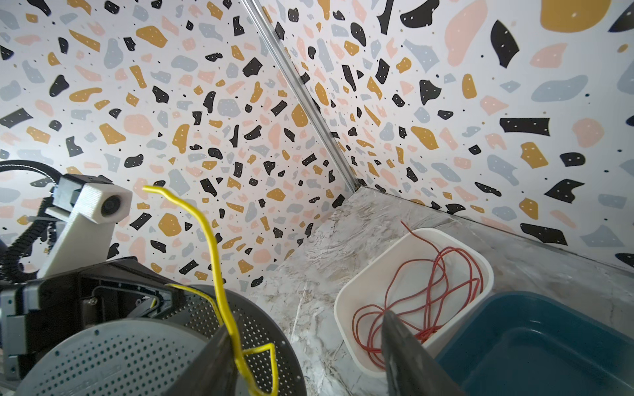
The distance between the lens and pixel 297,207 is thirty-one inches.
In this image, the depth of pixel 330,348 is roughly seventeen inches.
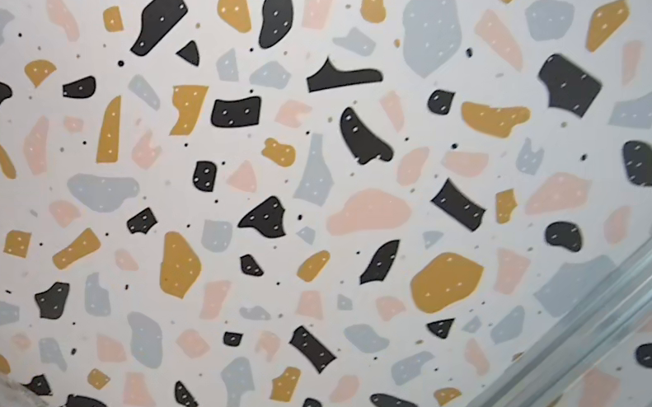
The distance between the lens and pixel 560,34 is twenty-two inches.
In this image, the depth of pixel 565,105 is roughly twenty-three inches.
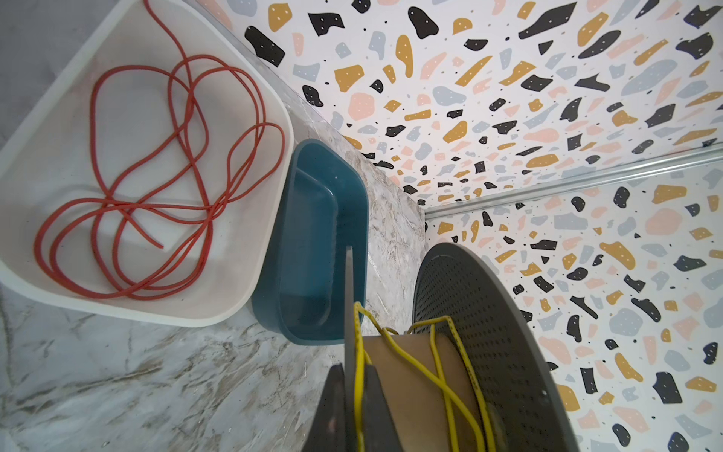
The distance between the lens and pixel 324,30 is fourteen inches.
In this image, the depth of pixel 619,246 is roughly twenty-four inches.
